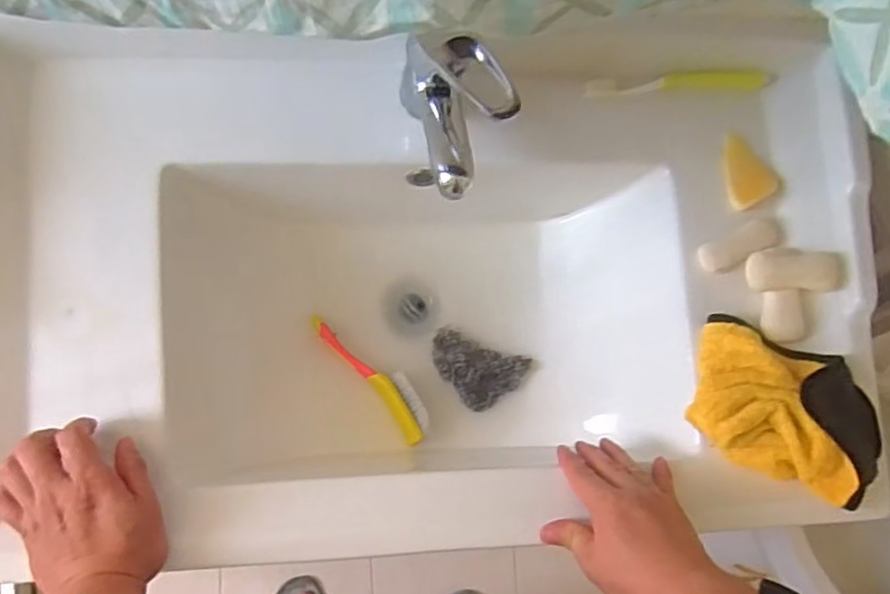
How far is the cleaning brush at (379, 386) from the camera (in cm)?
69.5
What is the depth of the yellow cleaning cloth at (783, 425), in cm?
58.8
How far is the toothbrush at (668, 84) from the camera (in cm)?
63.1
